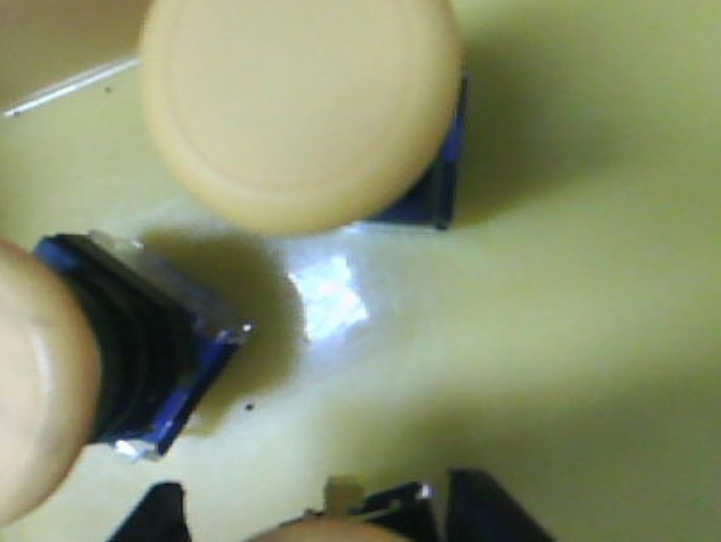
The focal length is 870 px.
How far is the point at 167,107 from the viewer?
0.339ft

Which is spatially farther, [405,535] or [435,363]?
[435,363]

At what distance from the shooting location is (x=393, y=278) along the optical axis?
0.18m

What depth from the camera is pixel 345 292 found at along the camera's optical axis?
17.8 cm

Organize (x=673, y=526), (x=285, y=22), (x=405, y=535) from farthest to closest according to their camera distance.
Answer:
(x=673, y=526)
(x=405, y=535)
(x=285, y=22)

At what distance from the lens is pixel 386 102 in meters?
0.10

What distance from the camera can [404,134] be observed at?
0.330ft

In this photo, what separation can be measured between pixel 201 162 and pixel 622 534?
0.12 metres

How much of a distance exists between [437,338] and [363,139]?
0.268 feet

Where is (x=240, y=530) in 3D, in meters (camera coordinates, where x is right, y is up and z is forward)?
(-0.025, -0.054, 0.179)

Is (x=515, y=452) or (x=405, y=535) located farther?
(x=515, y=452)

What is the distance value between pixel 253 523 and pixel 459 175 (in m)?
0.08

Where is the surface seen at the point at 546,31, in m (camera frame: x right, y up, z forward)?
(0.036, 0.046, 0.175)

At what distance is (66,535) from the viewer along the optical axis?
183 millimetres

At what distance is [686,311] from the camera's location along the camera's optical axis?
171 mm

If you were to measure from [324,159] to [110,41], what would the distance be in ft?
0.32

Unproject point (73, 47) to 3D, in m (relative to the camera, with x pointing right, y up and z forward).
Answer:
(-0.058, 0.045, 0.176)

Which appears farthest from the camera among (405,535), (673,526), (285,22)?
(673,526)

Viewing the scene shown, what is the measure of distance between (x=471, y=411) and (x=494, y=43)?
0.238 feet

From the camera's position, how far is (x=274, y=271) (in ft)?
0.59

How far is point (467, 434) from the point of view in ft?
0.57

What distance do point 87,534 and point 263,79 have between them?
0.401 feet
